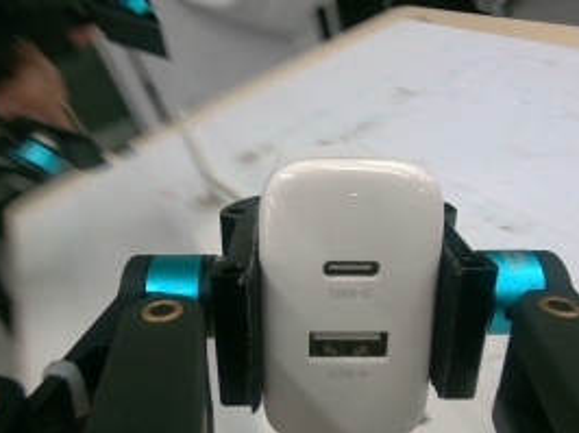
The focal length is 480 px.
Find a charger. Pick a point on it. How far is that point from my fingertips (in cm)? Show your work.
Where the fingertips would meet: pixel (332, 288), depth ≈ 11.2 cm
Charger: pixel (351, 294), depth ≈ 9.1 cm
Forward = object depth - fingertip depth = 9.1 - 11.2 = -2.1 cm
Right of the fingertips ≈ 0.2 cm
Down from the fingertips ≈ 0.0 cm
Straight-line distance = sqrt(forward^2 + right^2 + down^2) = sqrt((-2.1)^2 + 0.2^2 + 0.0^2) = 2.1 cm
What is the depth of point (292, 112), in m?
0.480
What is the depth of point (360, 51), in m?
0.547
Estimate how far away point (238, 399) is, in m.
0.090
